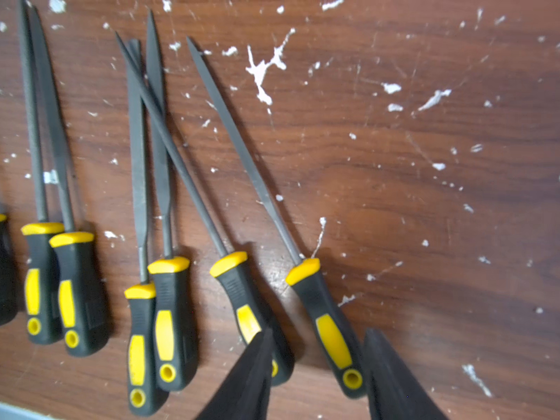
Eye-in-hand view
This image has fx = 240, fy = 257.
Euclidean the spot at (409,20)–the spot at (398,279) (mm) = 107
the spot at (382,43) depth (from camera) (mm) = 101
the spot at (375,52) z-depth (mm) = 102
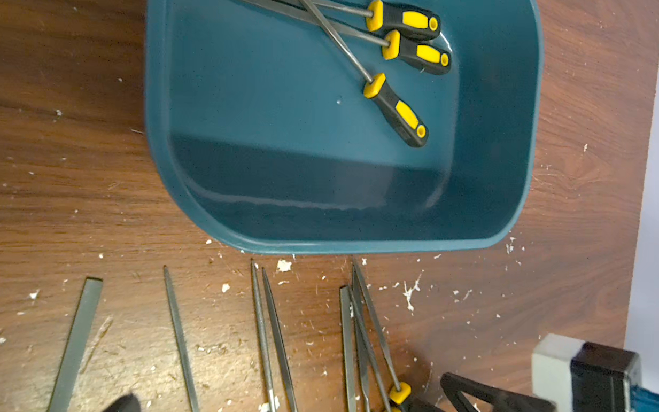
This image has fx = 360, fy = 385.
Euclidean the spot at (575,29)–the spot at (611,371) (mm) = 382
the spot at (262,173) depth (from camera) (mm) = 215
the spot at (619,87) z-depth (mm) = 514
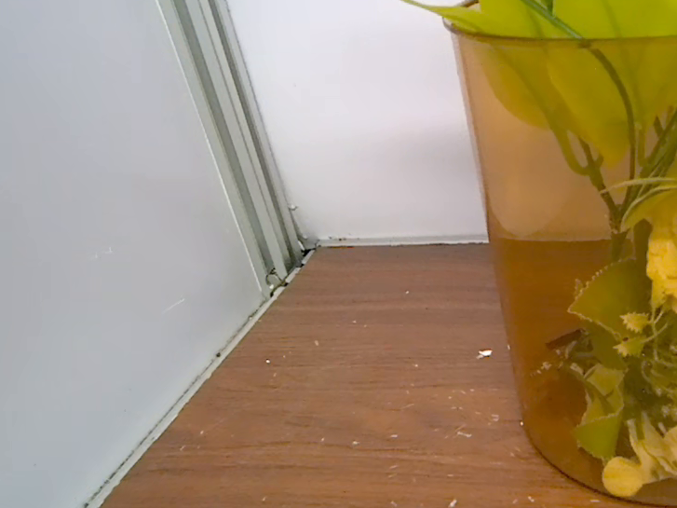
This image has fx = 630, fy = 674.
Euclidean the spot at (426,98)–the spot at (458,419) (mm) = 241
the spot at (426,98) depth (from camera) (mm) = 466
the spot at (561,104) z-depth (mm) = 181
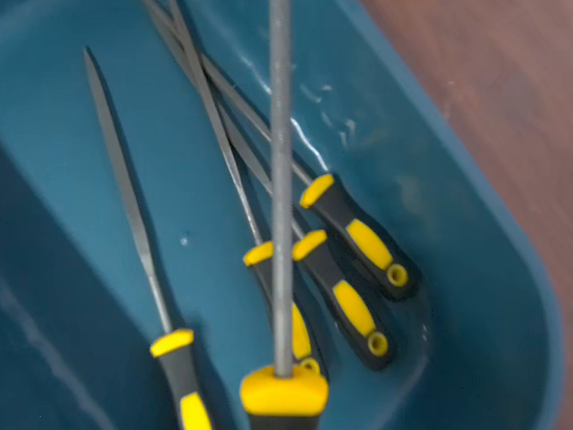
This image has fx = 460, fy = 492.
Euclidean the spot at (390,234)–the spot at (400,232) (mm) = 5
the spot at (87,30) depth (from camera) (mm) = 195
the spot at (223,32) z-depth (mm) = 210
